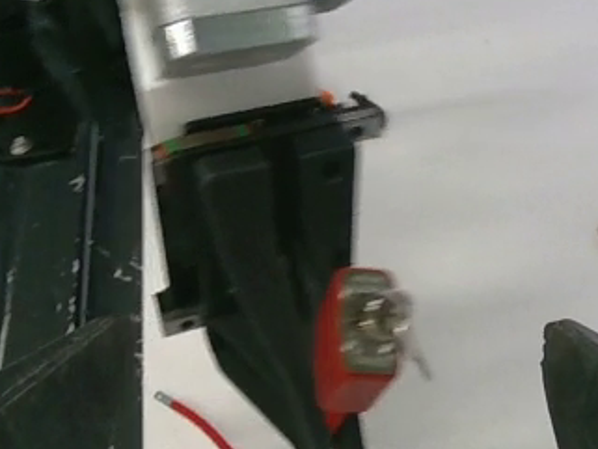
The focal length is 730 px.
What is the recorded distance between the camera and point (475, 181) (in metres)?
0.515

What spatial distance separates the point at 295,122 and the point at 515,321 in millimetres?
260

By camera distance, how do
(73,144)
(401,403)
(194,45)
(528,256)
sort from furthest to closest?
(73,144), (528,256), (401,403), (194,45)

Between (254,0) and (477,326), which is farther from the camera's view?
(477,326)

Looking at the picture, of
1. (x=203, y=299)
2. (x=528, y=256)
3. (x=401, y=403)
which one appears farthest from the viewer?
(x=528, y=256)

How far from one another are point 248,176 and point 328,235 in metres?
0.035

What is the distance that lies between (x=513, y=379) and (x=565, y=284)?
0.257ft

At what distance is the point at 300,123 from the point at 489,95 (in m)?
0.371

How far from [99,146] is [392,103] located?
0.231 meters

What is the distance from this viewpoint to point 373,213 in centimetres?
50.5

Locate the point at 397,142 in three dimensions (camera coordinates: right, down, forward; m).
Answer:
(0.074, -0.061, 0.545)

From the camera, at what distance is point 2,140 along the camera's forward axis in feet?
1.852

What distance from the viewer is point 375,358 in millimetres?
183

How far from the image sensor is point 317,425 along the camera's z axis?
24.4 centimetres

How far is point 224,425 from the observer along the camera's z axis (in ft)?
1.361

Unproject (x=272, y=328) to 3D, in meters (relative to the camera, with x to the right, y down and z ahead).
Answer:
(-0.008, 0.034, 0.239)

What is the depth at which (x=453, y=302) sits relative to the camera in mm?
454

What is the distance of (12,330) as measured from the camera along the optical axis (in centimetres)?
46.8

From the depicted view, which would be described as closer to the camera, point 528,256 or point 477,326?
point 477,326

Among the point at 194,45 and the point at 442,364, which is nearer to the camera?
the point at 194,45

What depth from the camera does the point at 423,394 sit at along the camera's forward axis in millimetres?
416

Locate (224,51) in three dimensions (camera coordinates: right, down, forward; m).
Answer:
(-0.019, -0.045, 0.193)

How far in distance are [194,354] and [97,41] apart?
0.674 ft
